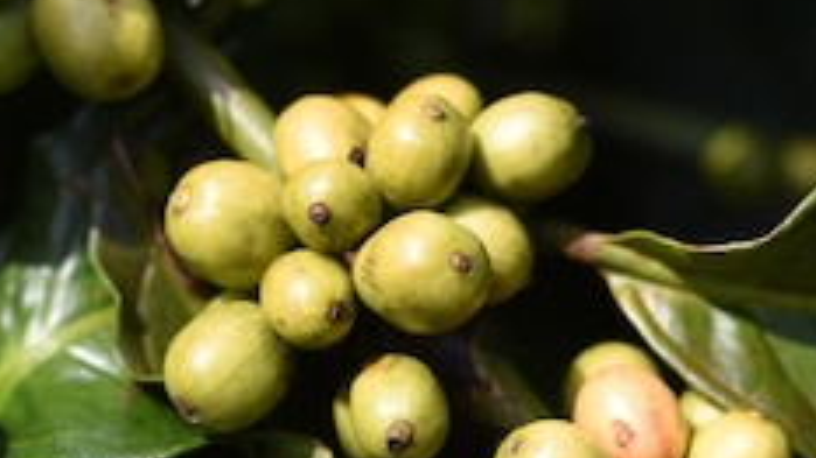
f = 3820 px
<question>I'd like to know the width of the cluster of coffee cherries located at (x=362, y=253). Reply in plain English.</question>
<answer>The width across the cluster of coffee cherries located at (x=362, y=253) works out to 4.7cm.</answer>
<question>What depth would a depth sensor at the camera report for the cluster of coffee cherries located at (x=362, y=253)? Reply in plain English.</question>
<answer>The cluster of coffee cherries located at (x=362, y=253) appears at a camera distance of 36.1cm.</answer>
